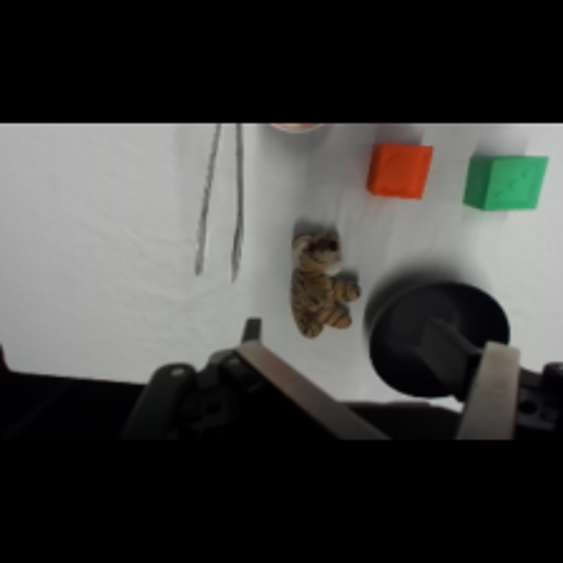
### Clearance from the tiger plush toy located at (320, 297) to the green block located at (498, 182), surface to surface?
Roughly 6 inches.

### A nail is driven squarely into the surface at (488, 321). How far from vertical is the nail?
Roughly 56 deg.

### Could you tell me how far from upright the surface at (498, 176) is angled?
Roughly 89 deg.

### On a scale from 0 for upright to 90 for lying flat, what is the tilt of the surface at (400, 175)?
Roughly 90 deg.

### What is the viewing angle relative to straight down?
Roughly 20 deg.

